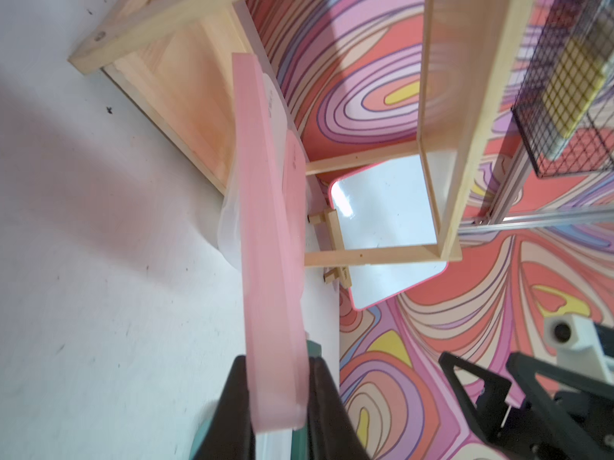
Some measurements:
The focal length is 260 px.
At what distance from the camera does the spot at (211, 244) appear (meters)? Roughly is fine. 0.23 meters
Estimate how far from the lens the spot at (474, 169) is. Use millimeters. 188 millimeters
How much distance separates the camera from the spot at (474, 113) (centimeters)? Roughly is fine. 16 centimeters
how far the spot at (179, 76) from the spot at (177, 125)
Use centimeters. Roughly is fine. 4 centimeters
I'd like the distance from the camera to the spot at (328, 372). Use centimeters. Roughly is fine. 8 centimeters
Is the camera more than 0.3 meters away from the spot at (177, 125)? no
